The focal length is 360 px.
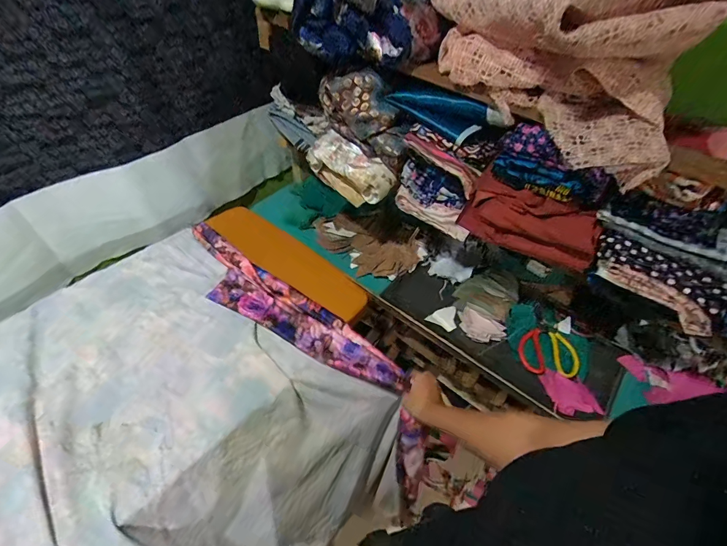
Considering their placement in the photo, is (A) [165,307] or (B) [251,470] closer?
(B) [251,470]

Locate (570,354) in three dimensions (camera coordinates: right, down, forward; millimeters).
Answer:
(465, 183, 820)

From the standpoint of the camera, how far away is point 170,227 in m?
1.017

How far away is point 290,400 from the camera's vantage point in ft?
2.116

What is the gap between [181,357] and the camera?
2.188 feet

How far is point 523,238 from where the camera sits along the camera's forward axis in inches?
24.78

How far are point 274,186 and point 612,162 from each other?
0.959m

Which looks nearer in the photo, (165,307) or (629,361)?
(165,307)

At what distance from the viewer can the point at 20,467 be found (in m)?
0.523

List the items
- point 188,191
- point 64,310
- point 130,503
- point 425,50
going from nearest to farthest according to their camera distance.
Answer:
point 130,503 < point 425,50 < point 64,310 < point 188,191

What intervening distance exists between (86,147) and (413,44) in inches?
27.00

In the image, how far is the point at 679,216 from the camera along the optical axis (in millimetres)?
541

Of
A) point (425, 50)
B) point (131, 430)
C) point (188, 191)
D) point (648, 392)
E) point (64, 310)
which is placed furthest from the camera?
point (188, 191)

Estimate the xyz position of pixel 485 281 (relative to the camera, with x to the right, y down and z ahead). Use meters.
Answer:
(0.300, 0.020, 0.900)

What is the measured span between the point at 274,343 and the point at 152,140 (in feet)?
1.824

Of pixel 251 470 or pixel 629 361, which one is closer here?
pixel 251 470

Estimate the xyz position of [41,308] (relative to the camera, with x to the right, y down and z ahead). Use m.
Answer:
(-0.637, 0.071, 0.722)

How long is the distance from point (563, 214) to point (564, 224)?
19 mm

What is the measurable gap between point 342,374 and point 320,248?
0.416 m

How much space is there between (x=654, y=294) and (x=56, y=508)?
0.924 m

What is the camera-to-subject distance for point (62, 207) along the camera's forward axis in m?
0.831

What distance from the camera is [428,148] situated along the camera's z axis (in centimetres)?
71.3

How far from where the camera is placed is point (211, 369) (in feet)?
2.140
